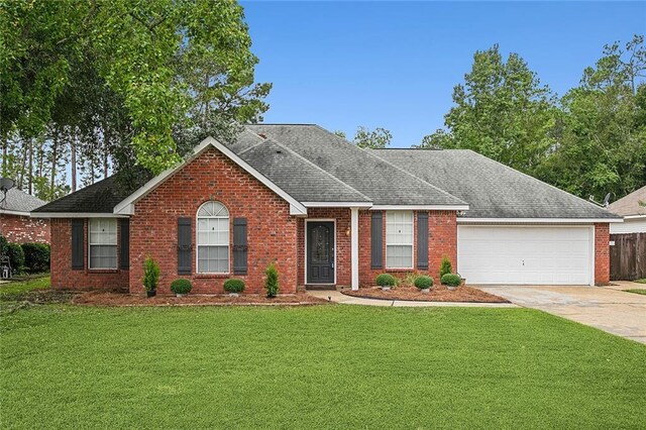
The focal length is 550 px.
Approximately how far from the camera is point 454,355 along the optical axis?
8.13 metres

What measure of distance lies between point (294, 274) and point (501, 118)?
28.8 meters

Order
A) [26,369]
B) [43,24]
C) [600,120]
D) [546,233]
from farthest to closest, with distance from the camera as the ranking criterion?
[600,120], [546,233], [43,24], [26,369]

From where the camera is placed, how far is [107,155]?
50.1ft

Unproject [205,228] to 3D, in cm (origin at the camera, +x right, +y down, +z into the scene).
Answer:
(-325, 38, 1506)

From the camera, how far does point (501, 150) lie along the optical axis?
35.9m

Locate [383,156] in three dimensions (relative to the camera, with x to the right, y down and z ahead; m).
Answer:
(2.52, -2.44, 22.91)

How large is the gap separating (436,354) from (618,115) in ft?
110

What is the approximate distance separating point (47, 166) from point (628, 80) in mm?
48868

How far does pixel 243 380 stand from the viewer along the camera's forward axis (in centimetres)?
680

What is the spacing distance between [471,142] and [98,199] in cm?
2461

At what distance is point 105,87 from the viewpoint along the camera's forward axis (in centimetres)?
1384

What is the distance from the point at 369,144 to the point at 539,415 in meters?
39.9

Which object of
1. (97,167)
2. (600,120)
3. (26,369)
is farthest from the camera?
(600,120)

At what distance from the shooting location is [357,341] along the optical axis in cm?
916

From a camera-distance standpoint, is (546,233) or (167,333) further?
(546,233)

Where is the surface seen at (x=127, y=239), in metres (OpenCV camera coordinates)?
(-6.18, 0.78, 17.25)

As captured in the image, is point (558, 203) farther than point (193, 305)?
Yes

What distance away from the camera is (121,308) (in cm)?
1295

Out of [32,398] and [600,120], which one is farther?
[600,120]

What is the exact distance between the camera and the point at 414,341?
9.12 m

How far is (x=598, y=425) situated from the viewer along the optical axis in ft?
17.5

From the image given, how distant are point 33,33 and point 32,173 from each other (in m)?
40.8
